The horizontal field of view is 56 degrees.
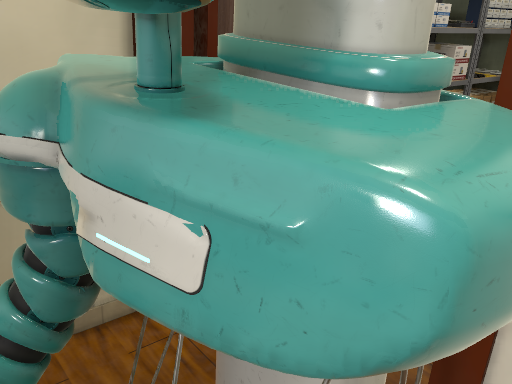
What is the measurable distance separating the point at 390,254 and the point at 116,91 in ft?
0.887

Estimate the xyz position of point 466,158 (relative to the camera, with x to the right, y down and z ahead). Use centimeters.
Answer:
(12.4, -2.0, 28.5)

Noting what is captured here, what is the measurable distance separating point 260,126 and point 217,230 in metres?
0.074

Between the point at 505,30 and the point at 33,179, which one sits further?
the point at 505,30

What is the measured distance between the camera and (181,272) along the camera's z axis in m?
0.329

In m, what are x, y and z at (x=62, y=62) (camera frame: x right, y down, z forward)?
(-0.222, -0.148, 0.553)

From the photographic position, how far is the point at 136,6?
1.079 feet

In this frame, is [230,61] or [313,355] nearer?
[313,355]

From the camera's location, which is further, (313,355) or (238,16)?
(238,16)

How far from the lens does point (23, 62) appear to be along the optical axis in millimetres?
1255

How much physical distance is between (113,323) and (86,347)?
13.8 cm

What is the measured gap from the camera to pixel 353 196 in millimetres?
258

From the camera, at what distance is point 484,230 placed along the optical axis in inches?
9.52

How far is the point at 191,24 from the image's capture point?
4.779ft

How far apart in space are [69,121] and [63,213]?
0.452ft

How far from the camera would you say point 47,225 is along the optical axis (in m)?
0.521

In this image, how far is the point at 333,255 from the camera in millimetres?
267

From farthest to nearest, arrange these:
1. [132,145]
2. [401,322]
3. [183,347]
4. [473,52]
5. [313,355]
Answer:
[473,52] → [183,347] → [132,145] → [313,355] → [401,322]

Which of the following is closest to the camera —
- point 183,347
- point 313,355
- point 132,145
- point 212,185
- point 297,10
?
point 313,355

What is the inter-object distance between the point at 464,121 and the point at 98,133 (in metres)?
0.280

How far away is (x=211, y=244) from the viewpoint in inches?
12.35

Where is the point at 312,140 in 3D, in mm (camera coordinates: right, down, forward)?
(34, -31, 294)

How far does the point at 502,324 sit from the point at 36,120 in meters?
0.440
